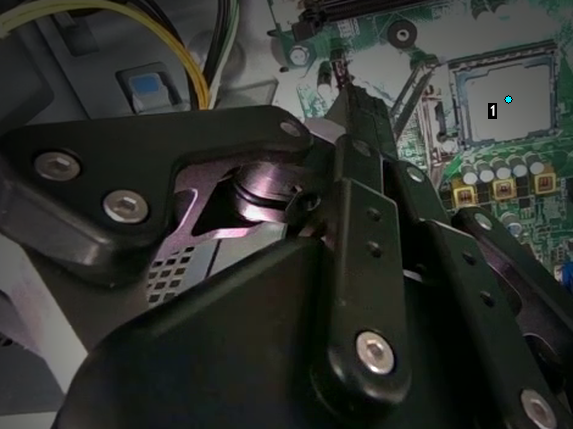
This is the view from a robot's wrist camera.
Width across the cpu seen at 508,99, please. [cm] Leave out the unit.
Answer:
4.0
